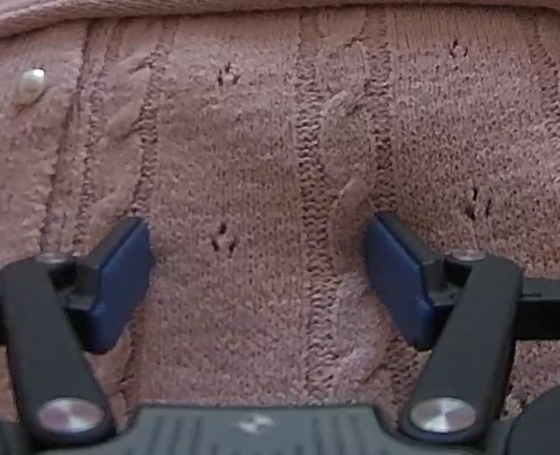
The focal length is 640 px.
Q1. Distance of the spot at pixel column 489, row 173 from the lens? Roughly is fine. Reply in plain English.
A1. It's about 15cm away.

Q2. In this picture, how far from the camera is the spot at pixel column 340, row 158? Roughly is fine. Reply in plain English.
A2. Close to 16cm.

Q3. Looking at this photo, what's the depth of the spot at pixel column 213, row 190? Roughly is fine. Reply in plain English.
A3. Roughly 17cm.

